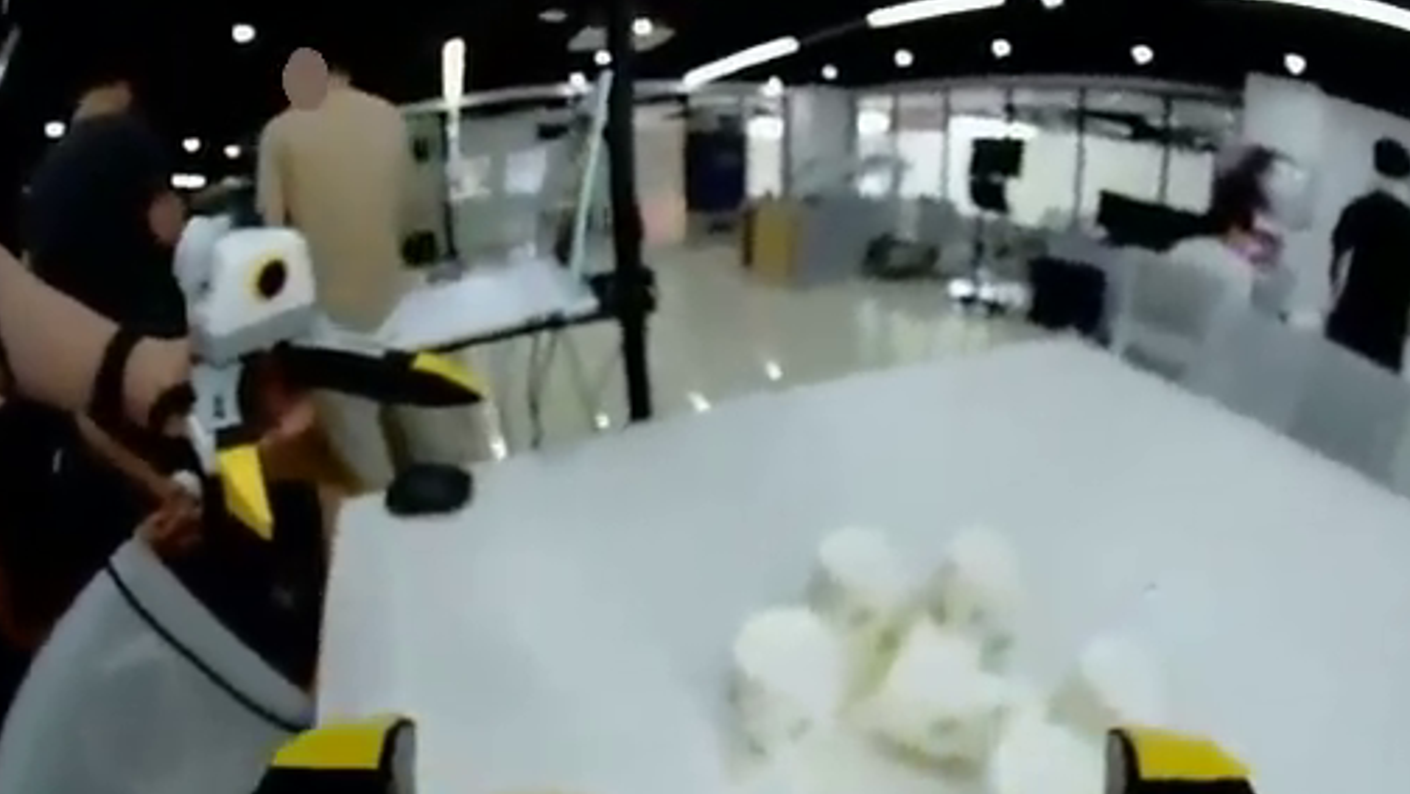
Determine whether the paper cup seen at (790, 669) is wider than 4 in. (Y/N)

N

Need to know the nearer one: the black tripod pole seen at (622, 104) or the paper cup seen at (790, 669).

The paper cup

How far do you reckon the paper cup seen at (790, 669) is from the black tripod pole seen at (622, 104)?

65.4 cm

